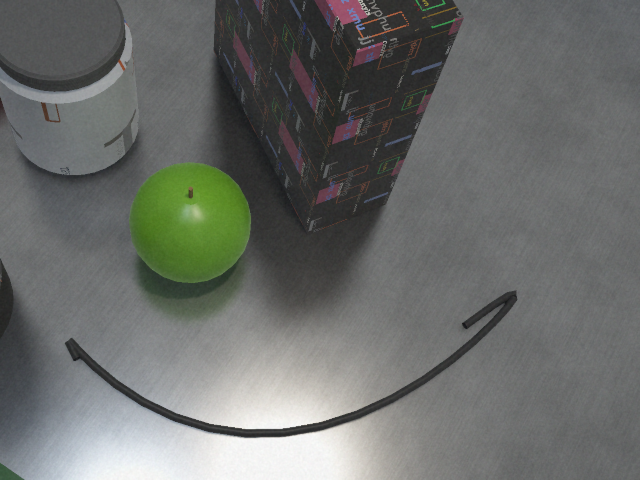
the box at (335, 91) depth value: 477mm
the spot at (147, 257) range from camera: 551mm
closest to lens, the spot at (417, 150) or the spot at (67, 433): the spot at (67, 433)
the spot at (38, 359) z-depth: 558mm
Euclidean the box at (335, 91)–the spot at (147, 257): 159mm
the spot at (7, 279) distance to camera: 557mm
